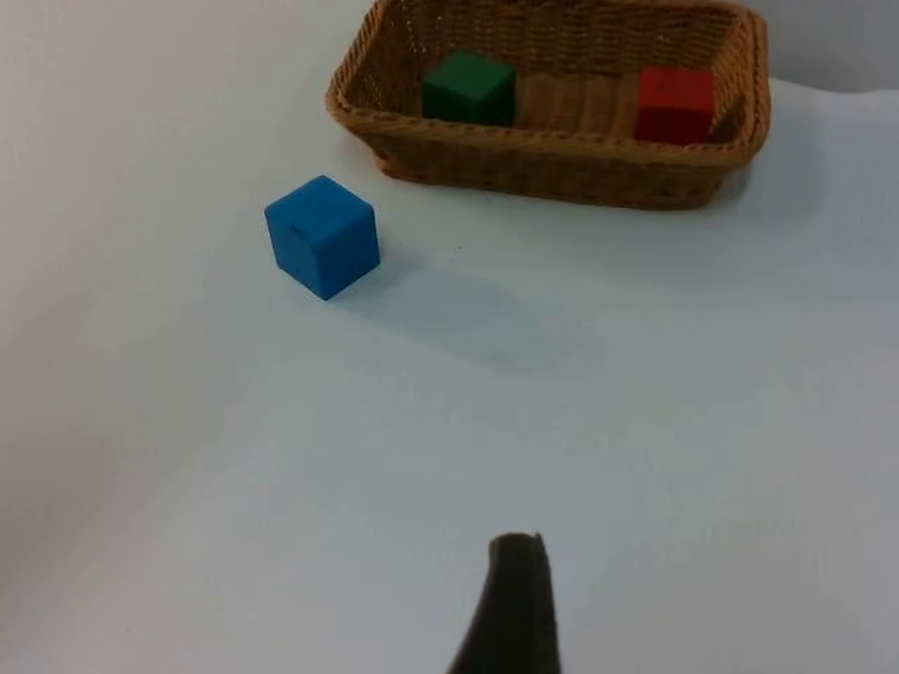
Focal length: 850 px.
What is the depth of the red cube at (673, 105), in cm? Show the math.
Physical size ≈ 4.7 cm
Edge pixels: (639, 102), (712, 109)
Apparent size = √((712 - 639)² + (109 - 102)²) = 73 px
Depth = focal length × physical size / apparent size = 850 × 4.7 / 73 = 54.7 cm
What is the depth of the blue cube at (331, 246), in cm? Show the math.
Physical size ≈ 6.7 cm
Edge pixels: (295, 191), (354, 280)
Apparent size = √((354 - 295)² + (280 - 191)²) = 107 px
Depth = focal length × physical size / apparent size = 850 × 6.7 / 107 = 53.2 cm
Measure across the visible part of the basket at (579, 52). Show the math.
Physical size ≈ 29.1 cm
Edge pixels: (327, 104), (769, 104)
Apparent size = 769 - 327 = 442 px
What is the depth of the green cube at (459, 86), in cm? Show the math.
Physical size ≈ 6.5 cm
Edge pixels: (424, 83), (515, 91)
Apparent size = √((515 - 424)² + (91 - 83)²) = 91 px
Depth = focal length × physical size / apparent size = 850 × 6.5 / 91 = 60.7 cm
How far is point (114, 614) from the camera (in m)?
0.41
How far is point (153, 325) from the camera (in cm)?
54.0
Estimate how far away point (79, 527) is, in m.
0.45
